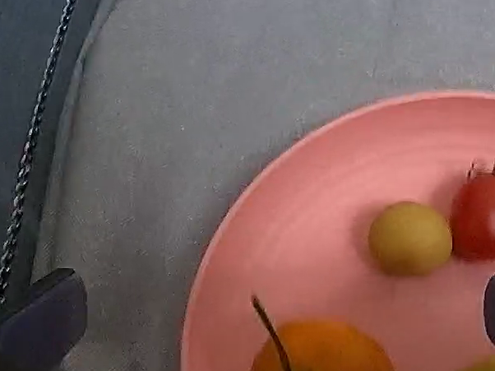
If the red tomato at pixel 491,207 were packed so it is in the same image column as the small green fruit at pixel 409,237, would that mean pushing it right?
no

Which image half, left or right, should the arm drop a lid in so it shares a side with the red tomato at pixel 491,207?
right

